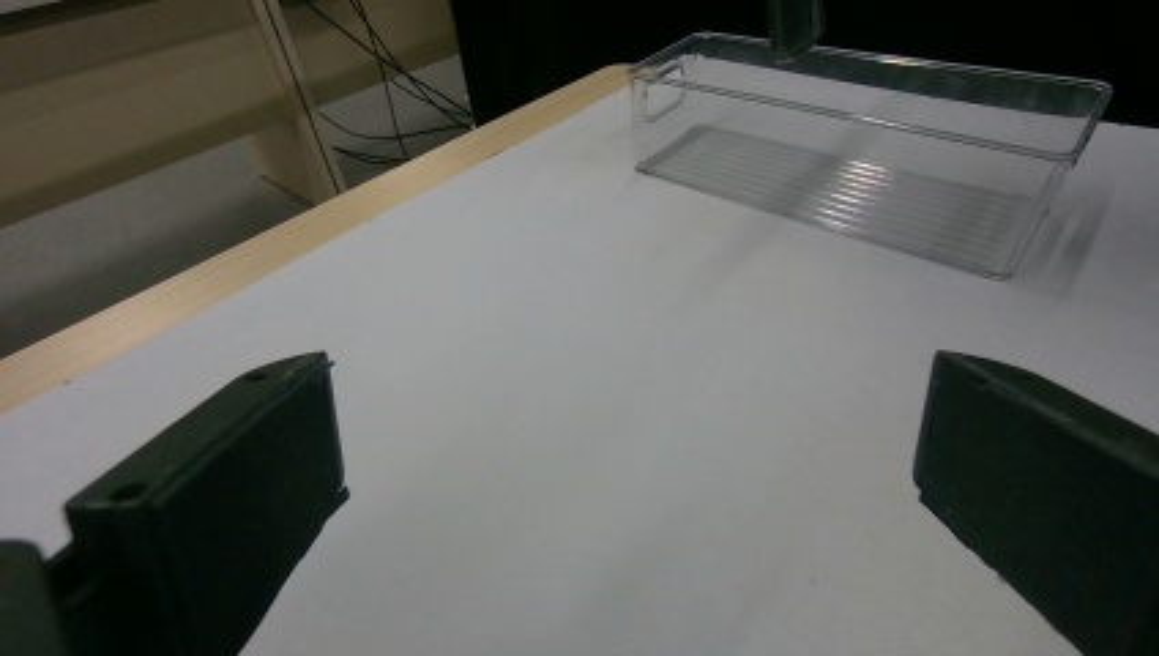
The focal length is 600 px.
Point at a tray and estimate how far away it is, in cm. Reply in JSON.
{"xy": [903, 151], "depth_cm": 32.6}
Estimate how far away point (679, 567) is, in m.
0.220
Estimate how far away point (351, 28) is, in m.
1.507
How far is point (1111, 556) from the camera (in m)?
0.070
